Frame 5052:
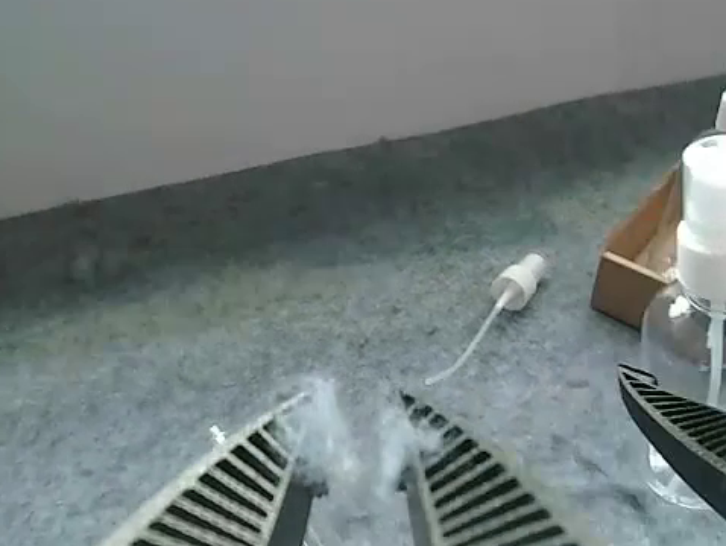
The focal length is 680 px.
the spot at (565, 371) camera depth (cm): 35.9
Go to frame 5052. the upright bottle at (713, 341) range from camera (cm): 20.8
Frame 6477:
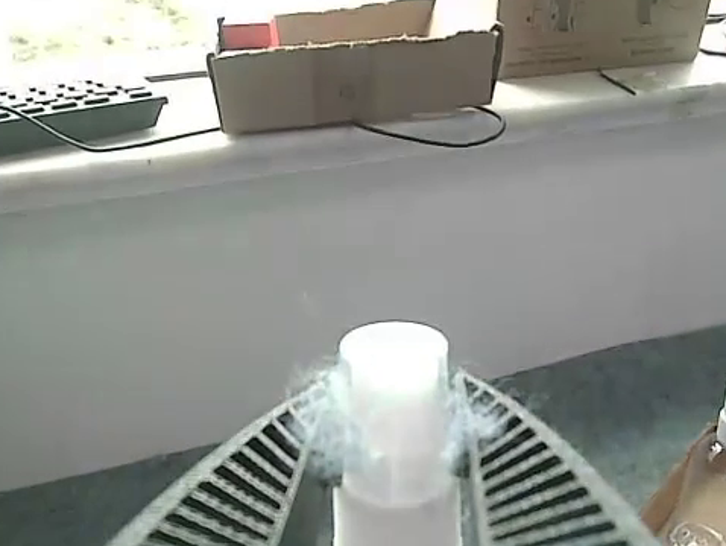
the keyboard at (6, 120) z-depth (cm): 41.5
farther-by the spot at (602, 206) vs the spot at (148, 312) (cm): 7.7
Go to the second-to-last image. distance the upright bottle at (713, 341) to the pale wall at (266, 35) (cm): 37.8
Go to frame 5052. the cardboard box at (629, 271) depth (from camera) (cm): 37.4
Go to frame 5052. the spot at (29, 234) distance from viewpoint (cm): 46.7
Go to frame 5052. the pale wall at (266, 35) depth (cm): 48.7
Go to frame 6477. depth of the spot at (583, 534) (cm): 8.8
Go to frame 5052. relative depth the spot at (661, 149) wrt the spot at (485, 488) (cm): 40.0
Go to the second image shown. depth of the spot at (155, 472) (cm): 56.9
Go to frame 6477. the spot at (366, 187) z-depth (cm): 51.7
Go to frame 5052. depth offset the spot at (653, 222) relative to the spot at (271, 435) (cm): 30.9
